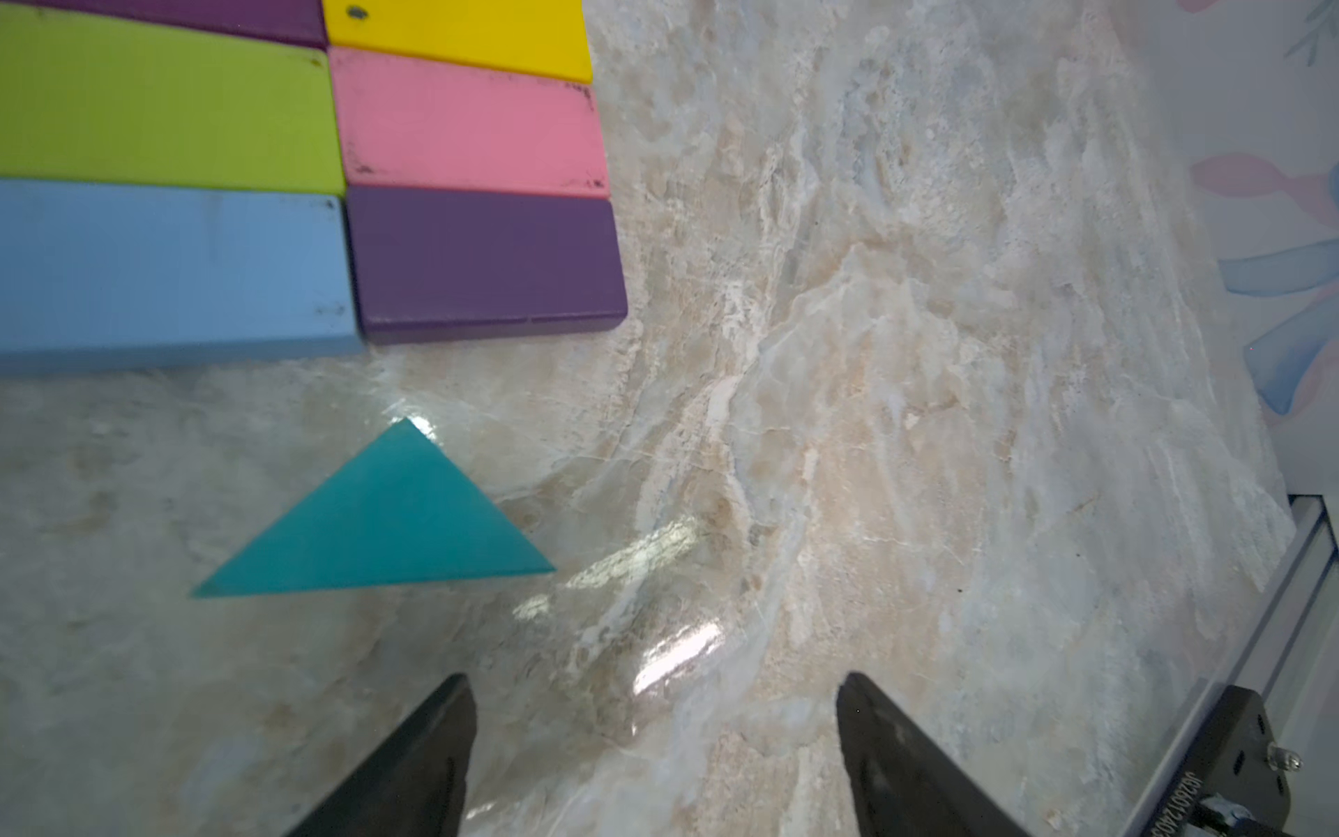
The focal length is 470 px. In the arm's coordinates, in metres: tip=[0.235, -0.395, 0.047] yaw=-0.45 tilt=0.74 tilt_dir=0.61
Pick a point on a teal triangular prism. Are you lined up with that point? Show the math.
Teal triangular prism: at (397, 521)
Spot straight below the gripper: (608, 646)
Offset right in the picture ~ -0.051 m
Offset up in the picture ~ 0.032 m
Picture right, in the arm's axes = (cos(yaw), sin(yaw)) = (cos(-0.45), sin(-0.45)) = (0.900, -0.435)
Picture up, in the arm's axes = (-sin(yaw), cos(yaw)) = (0.435, 0.900)
Move = offset right * picture right + offset up * picture up = -0.051 * (0.900, -0.435) + 0.032 * (0.435, 0.900) = (-0.032, 0.051) m
Target = tip + move = (0.235, -0.395) + (-0.032, 0.051) = (0.203, -0.344) m
Distance to move = sqrt((-0.032)**2 + 0.051**2) = 0.060 m
Lined up (within 0.02 m)? 0.060 >= 0.02, so no
